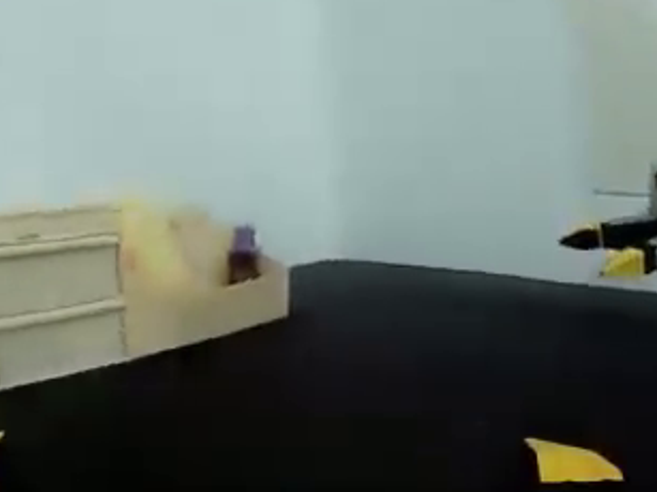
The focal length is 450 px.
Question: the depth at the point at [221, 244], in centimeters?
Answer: 59.7 centimeters

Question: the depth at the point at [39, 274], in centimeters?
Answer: 31.1 centimeters

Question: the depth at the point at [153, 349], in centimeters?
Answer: 40.4 centimeters

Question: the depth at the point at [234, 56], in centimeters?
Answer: 71.0 centimeters

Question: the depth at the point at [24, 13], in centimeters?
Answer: 42.3 centimeters

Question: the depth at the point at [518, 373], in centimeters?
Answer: 36.2 centimeters

